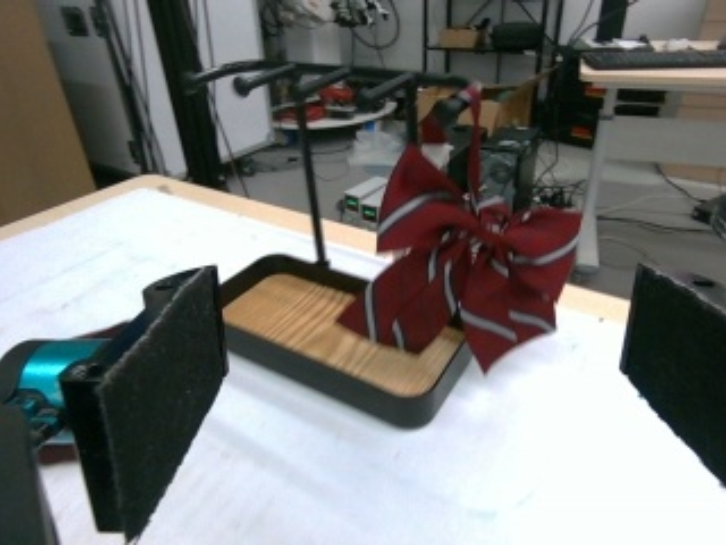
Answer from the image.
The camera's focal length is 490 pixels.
Question: Looking from the camera, how much further away is the surface at x=237, y=205 than the surface at x=264, y=425, in centimeters?
Answer: 34.6 cm.

Question: Which is the more faraway one, the tray at x=391, y=398 or the surface at x=595, y=221?
Answer: The surface at x=595, y=221.

Question: Let me know the depth of the surface at x=656, y=187. Measure in centimeters.
Answer: 217.5 cm.

Question: please estimate depth for the surface at x=232, y=266
Measure in centimeters.
Answer: 48.4 cm.

Question: The surface at x=513, y=221 is how far from the camera, in centimeters?
Answer: 28.2 cm.

Question: distance camera the surface at x=706, y=296
Measure in centimeters.
Answer: 7.9 cm.

Question: Estimate, in the real 3D scene, the distance from the tray at x=391, y=398 to the surface at x=656, y=187. Measure in centimeters.
Answer: 233.3 cm.

